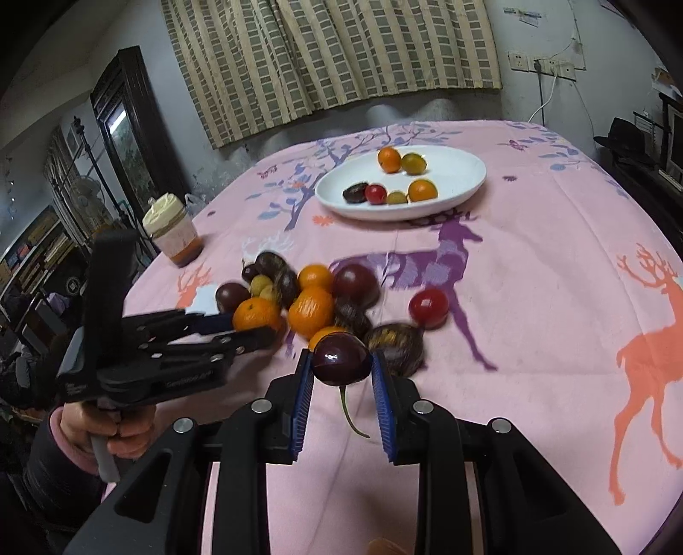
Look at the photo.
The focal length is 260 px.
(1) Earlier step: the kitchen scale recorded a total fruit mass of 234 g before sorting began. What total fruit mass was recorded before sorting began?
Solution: The recorded total fruit mass was 234 g.
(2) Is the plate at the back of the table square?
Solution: No, the plate is round.
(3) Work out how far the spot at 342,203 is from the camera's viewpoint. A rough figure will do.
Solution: About 37cm
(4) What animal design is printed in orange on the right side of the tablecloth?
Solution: A deer with antlers
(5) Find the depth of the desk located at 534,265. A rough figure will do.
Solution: About 20cm
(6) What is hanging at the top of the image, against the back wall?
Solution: It is a patterned curtain.
